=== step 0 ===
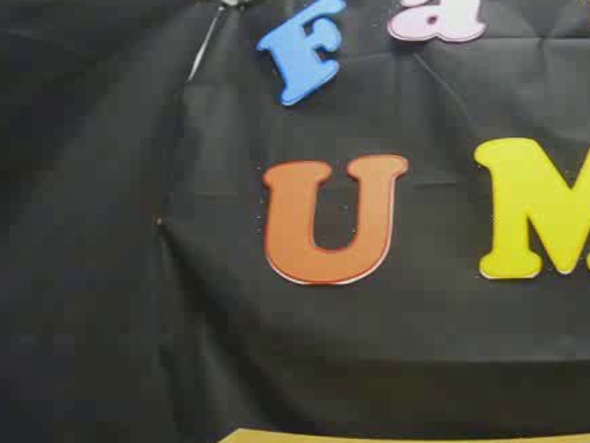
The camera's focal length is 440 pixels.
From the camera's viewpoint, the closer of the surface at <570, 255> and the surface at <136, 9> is the surface at <570, 255>.
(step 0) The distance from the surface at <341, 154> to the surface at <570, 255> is 0.47 metres.
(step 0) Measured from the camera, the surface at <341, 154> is 0.83 metres away.
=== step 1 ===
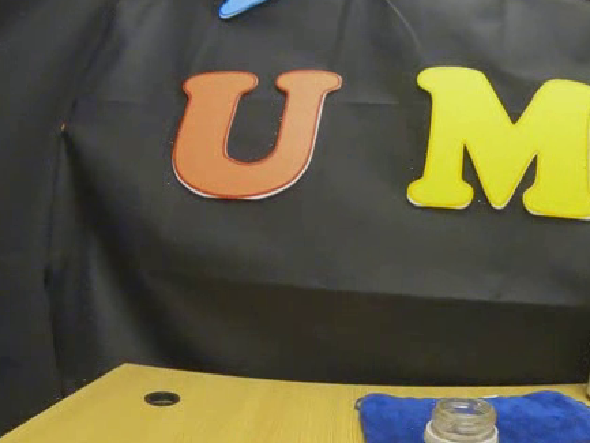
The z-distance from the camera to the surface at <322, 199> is 0.67 metres.
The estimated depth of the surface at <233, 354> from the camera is 0.68 metres.
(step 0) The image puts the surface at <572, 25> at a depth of 0.67 metres.
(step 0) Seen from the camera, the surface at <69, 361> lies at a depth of 0.70 metres.
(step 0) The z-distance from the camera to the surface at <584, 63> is 0.64 metres.
